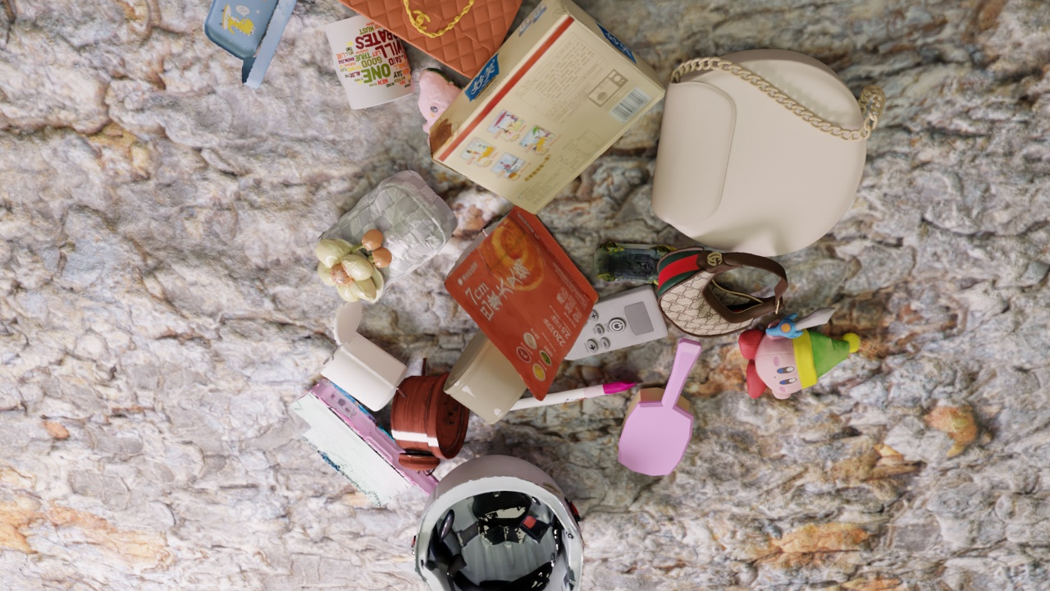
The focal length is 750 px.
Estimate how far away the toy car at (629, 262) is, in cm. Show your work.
Edge pixels: (598, 246), (672, 251)
True size ~ 9.0 cm
Size in pixels = sqrt((672 - 598)**2 + (251 - 246)**2) = 74 px
Distance from the camera = focal length * true size / size in pixels = 750 * 9.0 / 74 = 91.2 cm
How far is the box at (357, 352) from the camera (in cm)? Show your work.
Edge pixels: (333, 321), (406, 373)
True size ~ 12.0 cm
Size in pixels = sqrt((406 - 333)**2 + (373 - 321)**2) = 90 px
Distance from the camera = focal length * true size / size in pixels = 750 * 12.0 / 90 = 100.0 cm
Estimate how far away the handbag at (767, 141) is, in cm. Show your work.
Edge pixels: (656, 154), (866, 154)
True size ~ 22.3 cm
Size in pixels = 866 - 656 = 210 px
Distance from the camera = focal length * true size / size in pixels = 750 * 22.3 / 210 = 79.6 cm
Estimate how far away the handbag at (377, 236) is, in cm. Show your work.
Edge pixels: (326, 286), (435, 192)
True size ~ 17.3 cm
Size in pixels = sqrt((435 - 326)**2 + (286 - 192)**2) = 144 px
Distance from the camera = focal length * true size / size in pixels = 750 * 17.3 / 144 = 90.1 cm
